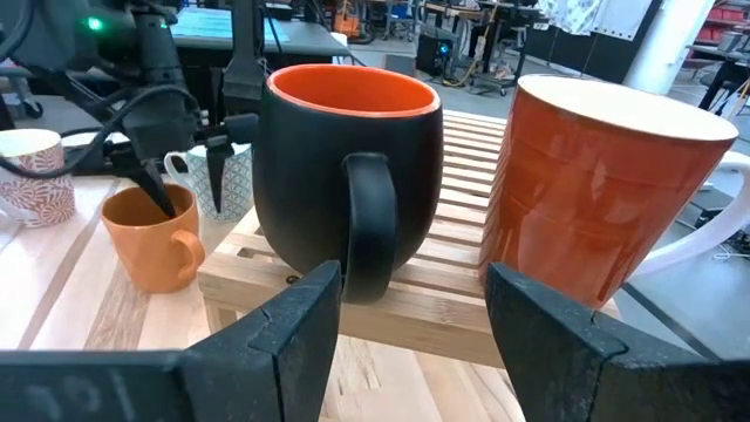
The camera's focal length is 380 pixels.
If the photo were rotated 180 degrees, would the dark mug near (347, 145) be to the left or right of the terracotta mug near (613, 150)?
right
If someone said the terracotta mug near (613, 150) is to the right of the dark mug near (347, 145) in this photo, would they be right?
yes
